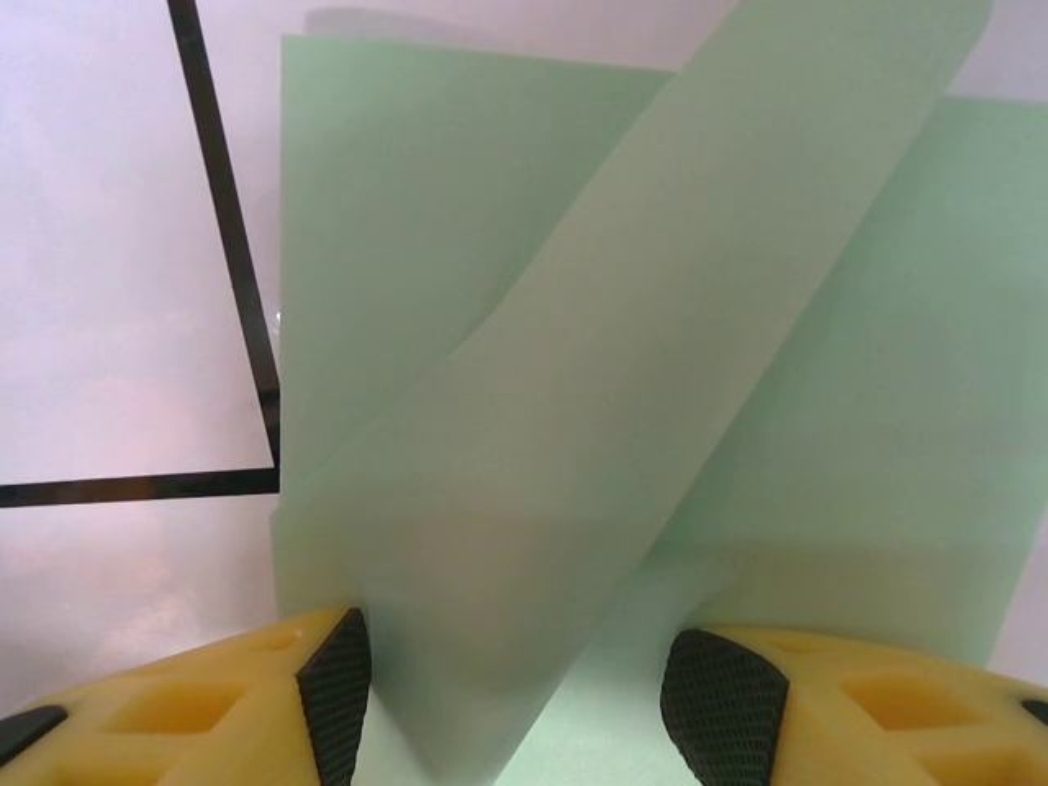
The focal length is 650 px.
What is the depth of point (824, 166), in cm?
6.1
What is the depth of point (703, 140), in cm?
6.2
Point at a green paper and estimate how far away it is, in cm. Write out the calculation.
Pixel: (868, 500)
Opposite edges: (814, 627), (1016, 103)
Size in pixels = sqrt((1016 - 814)^2 + (627 - 103)^2) = 562 px
True size: about 5.6 cm
Depth = focal length * true size / size in pixels = 650 * 5.6 / 562 = 6.5 cm
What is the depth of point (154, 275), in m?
0.08
